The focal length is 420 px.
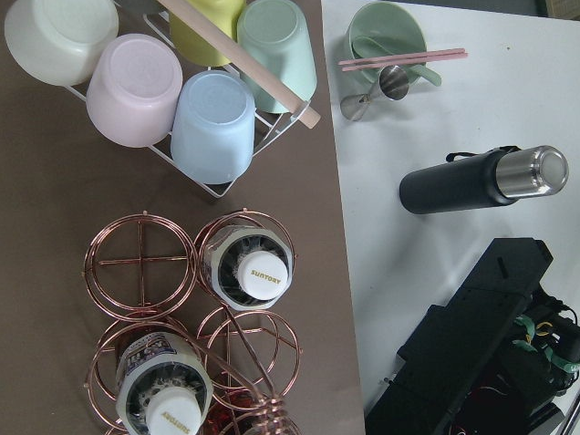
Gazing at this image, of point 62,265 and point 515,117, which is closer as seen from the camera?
point 62,265

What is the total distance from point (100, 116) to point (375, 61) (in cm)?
40.3

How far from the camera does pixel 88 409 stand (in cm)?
42.2

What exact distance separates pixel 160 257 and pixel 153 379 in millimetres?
194

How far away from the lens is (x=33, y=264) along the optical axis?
414mm

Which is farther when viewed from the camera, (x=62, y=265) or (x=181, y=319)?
(x=181, y=319)

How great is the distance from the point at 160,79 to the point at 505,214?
65.5cm

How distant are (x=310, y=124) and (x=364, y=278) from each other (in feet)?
1.21

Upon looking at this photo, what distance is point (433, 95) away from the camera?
2.347 ft

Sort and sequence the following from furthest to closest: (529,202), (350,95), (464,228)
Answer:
(529,202) > (464,228) > (350,95)

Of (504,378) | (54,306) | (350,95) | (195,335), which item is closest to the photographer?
(54,306)

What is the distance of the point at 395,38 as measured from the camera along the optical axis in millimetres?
663

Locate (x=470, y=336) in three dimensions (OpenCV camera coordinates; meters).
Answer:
(0.243, 0.161, 0.571)

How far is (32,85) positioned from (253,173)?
24.1 centimetres

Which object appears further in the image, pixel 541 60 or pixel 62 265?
pixel 541 60

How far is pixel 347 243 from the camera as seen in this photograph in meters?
0.65

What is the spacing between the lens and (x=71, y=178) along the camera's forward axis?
431mm

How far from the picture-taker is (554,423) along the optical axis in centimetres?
51.9

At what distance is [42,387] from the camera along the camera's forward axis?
1.345 feet

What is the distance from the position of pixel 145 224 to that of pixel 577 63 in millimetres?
885

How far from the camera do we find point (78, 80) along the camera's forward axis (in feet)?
1.17

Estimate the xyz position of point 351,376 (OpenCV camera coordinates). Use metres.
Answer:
(0.075, 0.194, 0.518)

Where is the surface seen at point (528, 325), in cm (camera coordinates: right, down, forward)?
(37.2, 16.8, 65.8)
